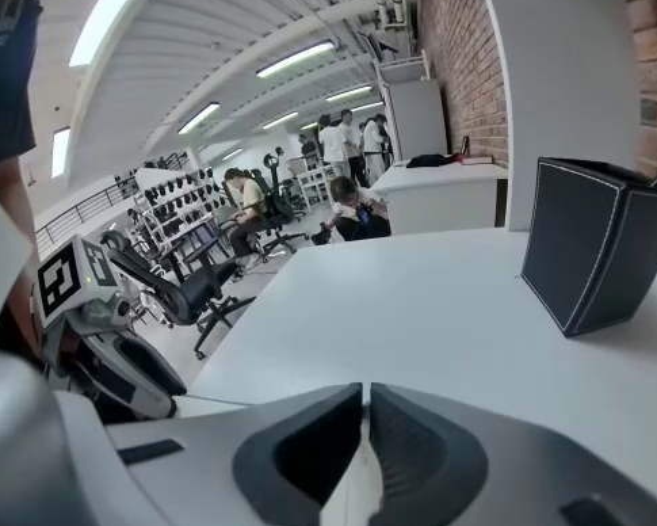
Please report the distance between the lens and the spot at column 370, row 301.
20.6 cm.
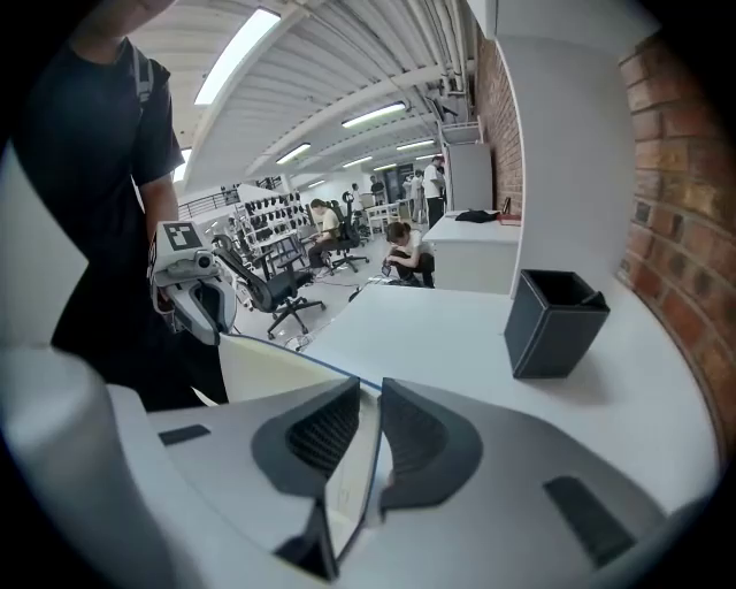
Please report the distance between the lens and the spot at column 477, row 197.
185.0 cm.
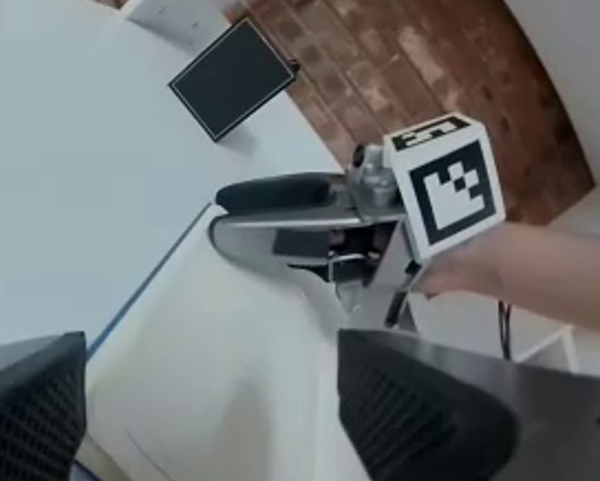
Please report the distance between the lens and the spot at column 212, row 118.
33.8 cm.
